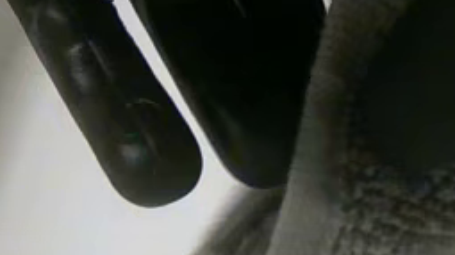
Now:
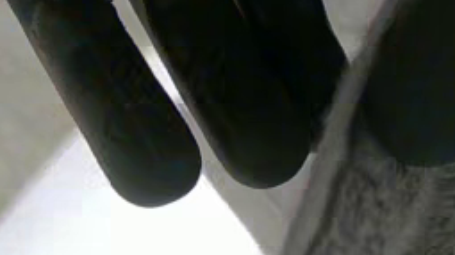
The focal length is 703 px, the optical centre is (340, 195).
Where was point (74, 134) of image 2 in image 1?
out of view
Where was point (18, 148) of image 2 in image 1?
out of view
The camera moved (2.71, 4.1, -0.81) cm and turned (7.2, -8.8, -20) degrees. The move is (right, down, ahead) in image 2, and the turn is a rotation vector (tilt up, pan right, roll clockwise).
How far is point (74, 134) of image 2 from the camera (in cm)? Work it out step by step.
Match in image 1: out of view, so can't triangulate
Estimated depth ~ 63.9 cm
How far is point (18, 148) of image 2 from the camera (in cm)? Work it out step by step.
Match in image 1: out of view, so can't triangulate
Estimated depth ~ 62.6 cm
